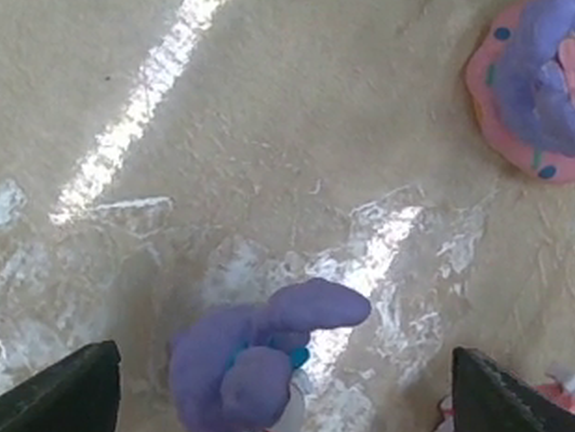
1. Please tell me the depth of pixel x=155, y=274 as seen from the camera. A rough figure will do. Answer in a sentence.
The depth is 9 inches.
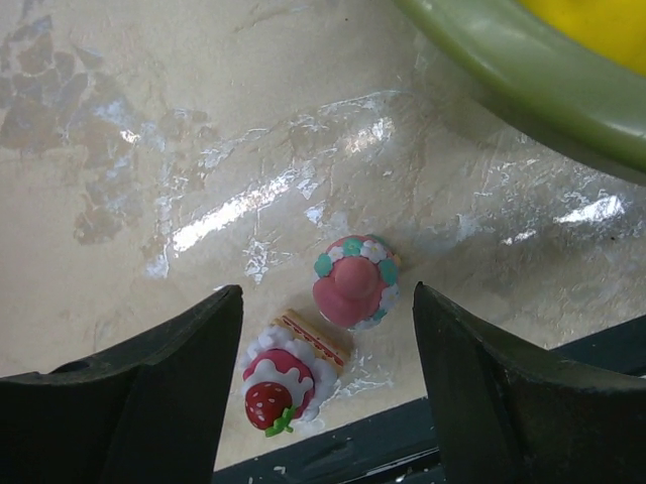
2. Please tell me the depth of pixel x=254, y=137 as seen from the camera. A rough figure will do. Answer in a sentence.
The depth is 9 inches.
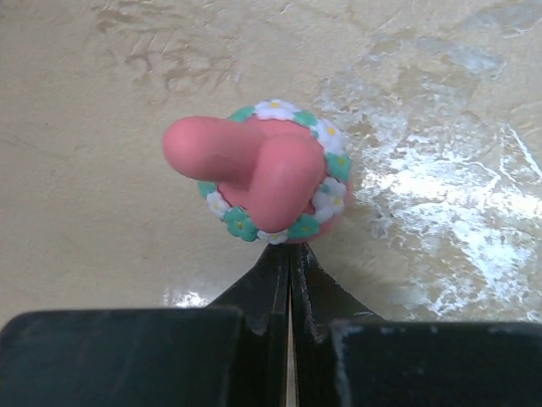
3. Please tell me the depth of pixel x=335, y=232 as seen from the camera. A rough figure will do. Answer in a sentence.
The depth is 6 inches.
